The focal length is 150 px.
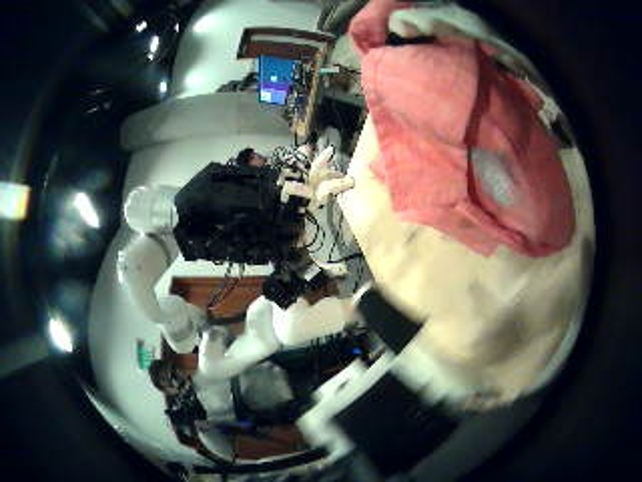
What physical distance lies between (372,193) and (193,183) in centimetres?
40.5

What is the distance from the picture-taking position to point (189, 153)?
164.3cm

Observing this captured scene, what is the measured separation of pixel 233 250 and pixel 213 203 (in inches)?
2.13

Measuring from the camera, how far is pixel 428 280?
240 mm

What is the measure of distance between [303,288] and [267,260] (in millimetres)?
85

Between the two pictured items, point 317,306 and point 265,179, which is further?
point 317,306

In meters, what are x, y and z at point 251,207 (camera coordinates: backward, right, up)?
(-0.141, -0.064, 0.029)

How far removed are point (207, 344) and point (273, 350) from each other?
0.637 ft

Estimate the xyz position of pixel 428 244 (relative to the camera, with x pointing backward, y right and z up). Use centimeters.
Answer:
(-24.4, 21.0, -1.3)

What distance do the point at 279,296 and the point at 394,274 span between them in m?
0.264

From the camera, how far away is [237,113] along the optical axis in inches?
61.75

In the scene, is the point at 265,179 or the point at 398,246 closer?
the point at 265,179

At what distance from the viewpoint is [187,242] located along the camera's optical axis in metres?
0.138

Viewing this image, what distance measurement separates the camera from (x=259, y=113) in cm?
167.3

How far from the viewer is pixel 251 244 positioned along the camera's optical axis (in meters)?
0.157

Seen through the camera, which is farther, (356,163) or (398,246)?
(356,163)

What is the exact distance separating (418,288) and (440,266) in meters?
0.070

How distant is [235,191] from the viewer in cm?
15.2

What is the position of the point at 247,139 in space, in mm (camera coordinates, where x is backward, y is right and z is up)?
(-1929, -1047, 1484)

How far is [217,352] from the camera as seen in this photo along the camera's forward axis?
0.294 metres

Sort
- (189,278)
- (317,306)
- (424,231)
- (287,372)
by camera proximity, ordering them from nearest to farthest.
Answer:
(424,231) < (317,306) < (287,372) < (189,278)

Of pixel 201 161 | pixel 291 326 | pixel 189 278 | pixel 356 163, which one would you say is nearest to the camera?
pixel 291 326

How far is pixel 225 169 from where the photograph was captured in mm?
180
